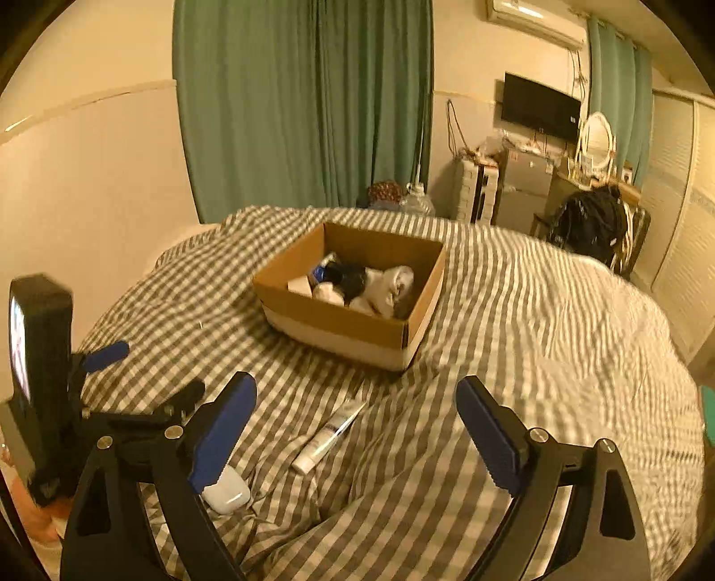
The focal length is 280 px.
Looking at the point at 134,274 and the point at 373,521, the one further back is the point at 134,274.
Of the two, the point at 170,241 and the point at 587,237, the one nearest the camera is the point at 170,241.
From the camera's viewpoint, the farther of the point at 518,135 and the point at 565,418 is the point at 518,135.
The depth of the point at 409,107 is 185 cm.
